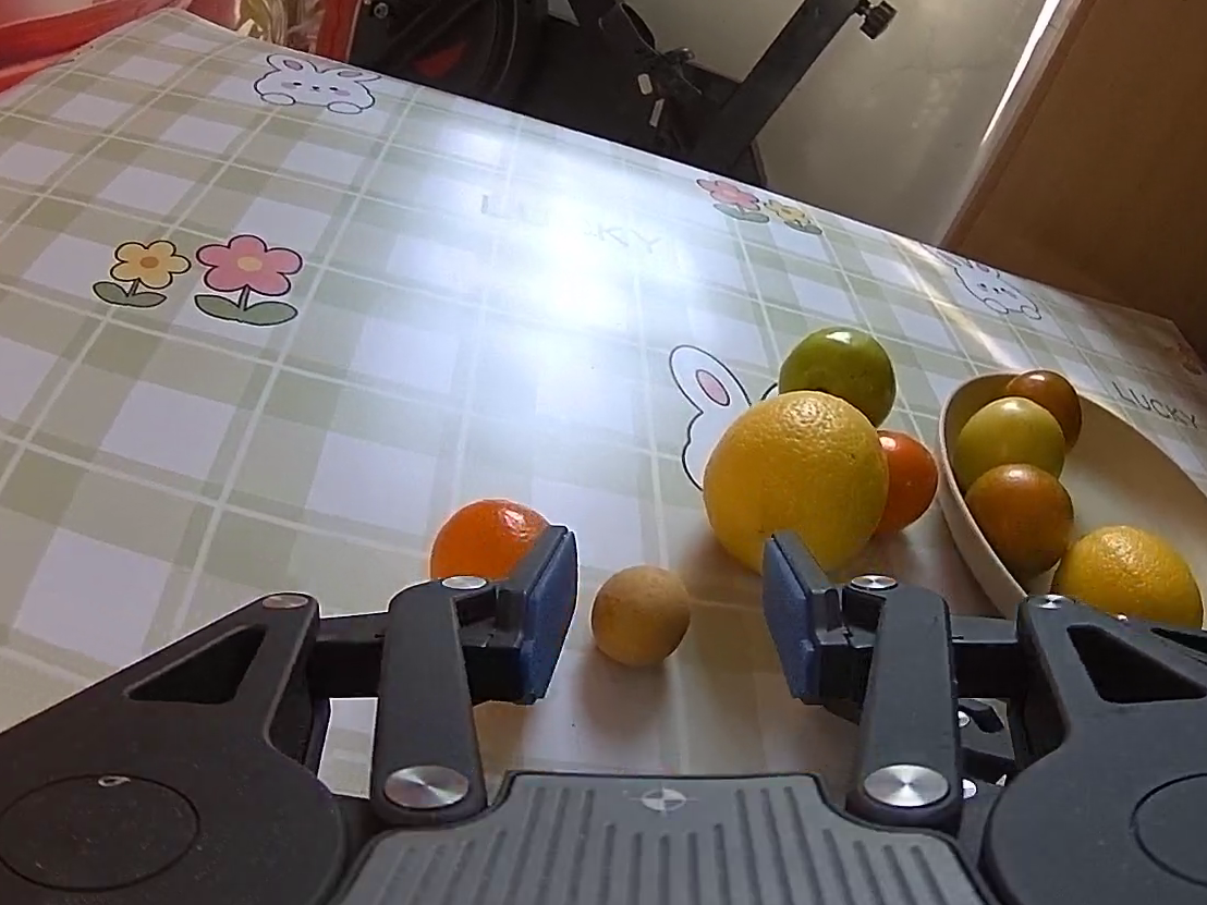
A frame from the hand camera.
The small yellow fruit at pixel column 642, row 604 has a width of 1 inch.
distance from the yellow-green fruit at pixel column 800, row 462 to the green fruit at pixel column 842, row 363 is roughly 3 inches
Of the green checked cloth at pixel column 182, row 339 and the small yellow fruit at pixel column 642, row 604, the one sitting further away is the green checked cloth.
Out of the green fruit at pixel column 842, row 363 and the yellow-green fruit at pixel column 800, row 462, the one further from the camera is the green fruit.
